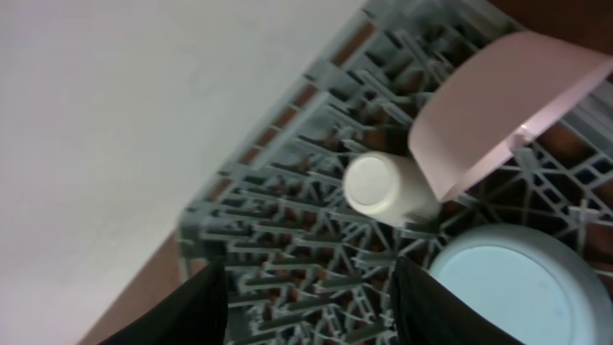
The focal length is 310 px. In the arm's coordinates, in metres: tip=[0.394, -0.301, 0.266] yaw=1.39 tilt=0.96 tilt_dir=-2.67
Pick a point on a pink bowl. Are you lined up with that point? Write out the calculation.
Pink bowl: pixel (503, 106)
Where the gripper would land if it went straight down: (463, 271)
Error right in the image: about 0.050 m
Error up in the image: about 0.081 m
Image right, in the arm's axes = (cos(yaw), sin(yaw)) = (cos(1.39), sin(1.39)) = (0.180, 0.984)
Image up, in the arm's axes = (-sin(yaw), cos(yaw)) = (-0.984, 0.180)
Move = error right * image right + error up * image up = 0.050 * (0.180, 0.984) + 0.081 * (-0.984, 0.180) = (-0.071, 0.064) m
Goal = tip + move = (0.394, -0.301) + (-0.071, 0.064) = (0.323, -0.237) m
Distance to move = sqrt((-0.071)^2 + 0.064^2) = 0.096 m
Lined up (within 0.02 m)? 0.096 >= 0.02, so no
